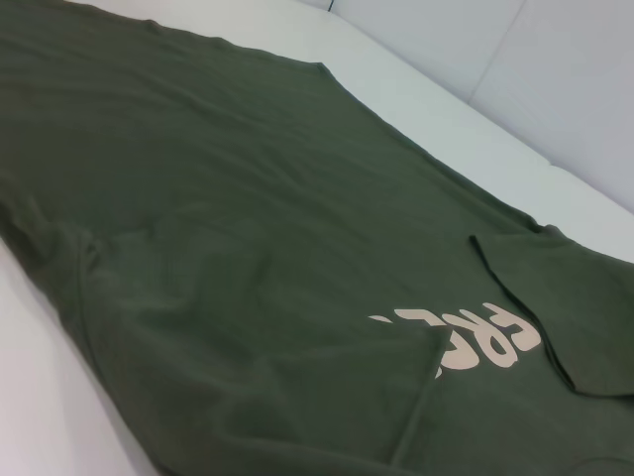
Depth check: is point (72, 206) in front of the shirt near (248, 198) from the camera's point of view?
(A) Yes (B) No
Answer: A
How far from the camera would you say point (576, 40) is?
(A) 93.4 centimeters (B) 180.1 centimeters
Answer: A
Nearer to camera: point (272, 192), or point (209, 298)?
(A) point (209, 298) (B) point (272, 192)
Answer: A
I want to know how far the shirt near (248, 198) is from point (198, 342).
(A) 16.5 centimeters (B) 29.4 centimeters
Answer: A
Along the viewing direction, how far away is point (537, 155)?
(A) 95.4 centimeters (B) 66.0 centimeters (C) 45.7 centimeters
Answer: A
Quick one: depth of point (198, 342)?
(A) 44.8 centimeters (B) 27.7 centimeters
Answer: B
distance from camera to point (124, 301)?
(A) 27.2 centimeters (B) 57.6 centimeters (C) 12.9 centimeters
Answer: A
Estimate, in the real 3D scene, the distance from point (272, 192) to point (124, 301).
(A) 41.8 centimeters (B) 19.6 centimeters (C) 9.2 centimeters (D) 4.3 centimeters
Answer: B
